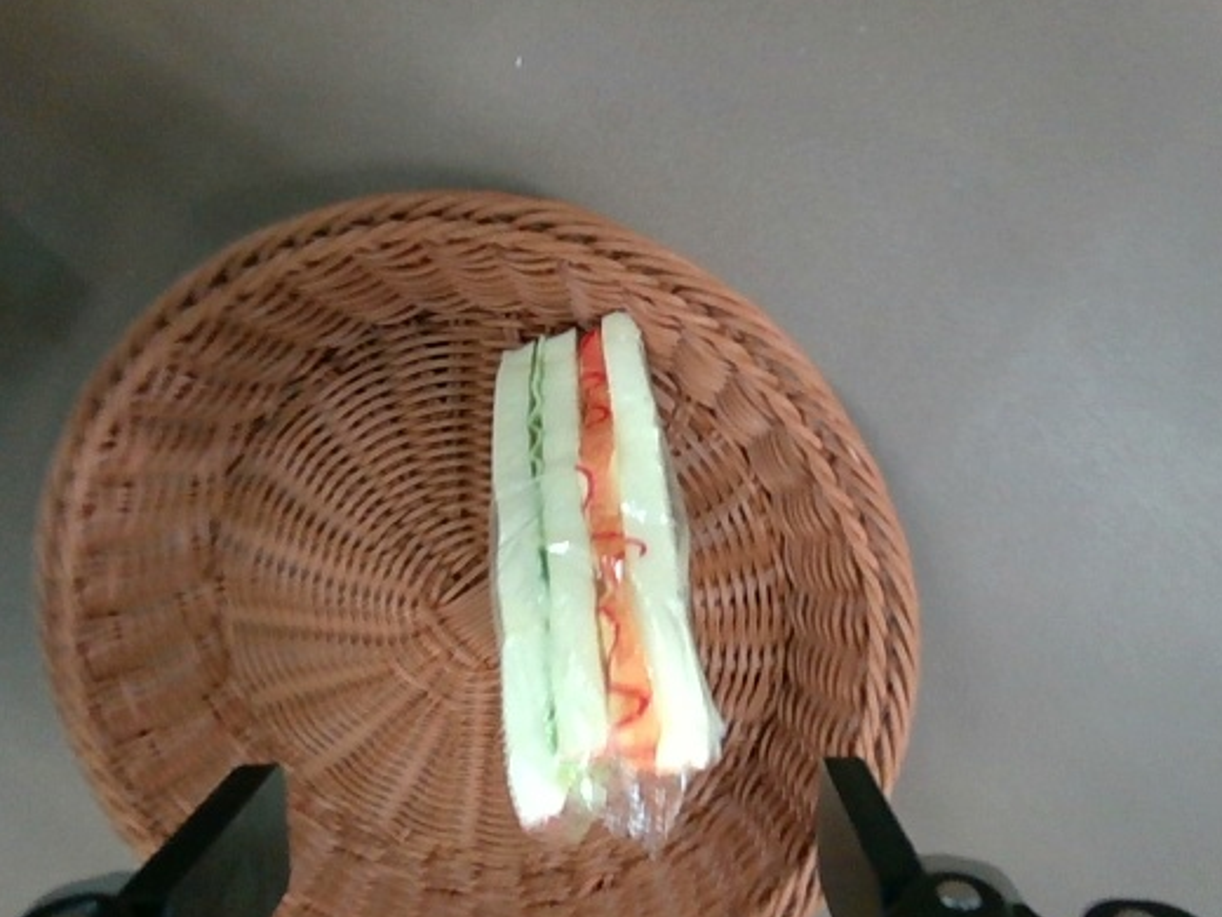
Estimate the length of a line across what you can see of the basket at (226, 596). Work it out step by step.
Actual span ≈ 27.4 cm
Edge pixels: (41, 605), (917, 605)
Apparent span = 917 - 41 = 876 px
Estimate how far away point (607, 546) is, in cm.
24.2
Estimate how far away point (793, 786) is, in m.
0.317
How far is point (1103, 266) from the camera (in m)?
0.315
